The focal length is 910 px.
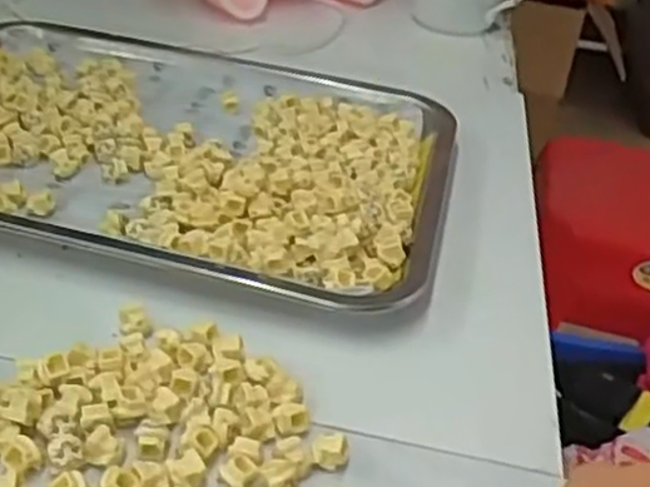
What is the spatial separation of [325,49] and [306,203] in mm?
316

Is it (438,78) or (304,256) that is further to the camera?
(438,78)

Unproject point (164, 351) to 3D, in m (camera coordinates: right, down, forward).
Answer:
(-0.072, 0.049, 0.404)

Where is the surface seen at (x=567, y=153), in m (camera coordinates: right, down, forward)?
(0.338, -0.126, 1.317)

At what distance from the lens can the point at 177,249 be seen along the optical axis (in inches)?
18.03

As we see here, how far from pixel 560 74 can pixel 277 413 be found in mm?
2068

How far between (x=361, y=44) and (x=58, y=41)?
273 millimetres

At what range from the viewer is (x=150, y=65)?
2.148ft

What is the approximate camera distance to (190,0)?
0.907 m

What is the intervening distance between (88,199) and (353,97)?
222mm

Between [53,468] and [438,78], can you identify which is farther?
[438,78]

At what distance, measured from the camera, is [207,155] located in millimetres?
536

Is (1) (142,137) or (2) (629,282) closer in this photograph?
(1) (142,137)

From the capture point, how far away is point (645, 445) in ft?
2.325

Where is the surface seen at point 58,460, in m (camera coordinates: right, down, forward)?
(-0.105, 0.086, 0.348)

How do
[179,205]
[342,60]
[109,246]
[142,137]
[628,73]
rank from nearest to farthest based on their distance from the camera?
[109,246] → [179,205] → [142,137] → [342,60] → [628,73]

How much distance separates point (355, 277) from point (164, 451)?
0.464ft

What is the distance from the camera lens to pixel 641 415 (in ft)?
2.633

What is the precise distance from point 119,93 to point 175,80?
0.064 metres

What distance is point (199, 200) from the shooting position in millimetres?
497

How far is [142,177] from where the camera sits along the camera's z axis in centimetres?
53.9

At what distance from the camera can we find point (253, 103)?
62.4 cm

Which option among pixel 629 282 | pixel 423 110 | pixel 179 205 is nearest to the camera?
pixel 179 205
